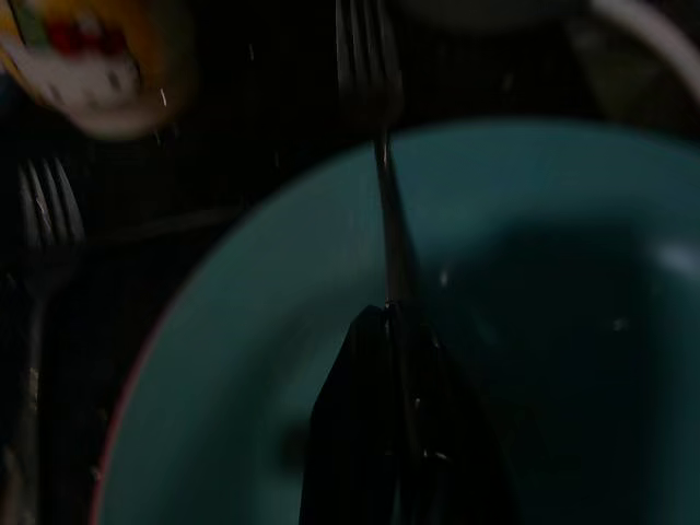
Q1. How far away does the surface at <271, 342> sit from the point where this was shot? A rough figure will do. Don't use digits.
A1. One hundred twenty-seven millimetres

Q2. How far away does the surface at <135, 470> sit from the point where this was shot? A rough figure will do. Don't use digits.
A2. One hundred six millimetres

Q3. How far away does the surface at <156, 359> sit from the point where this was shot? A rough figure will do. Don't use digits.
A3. One hundred thirteen millimetres

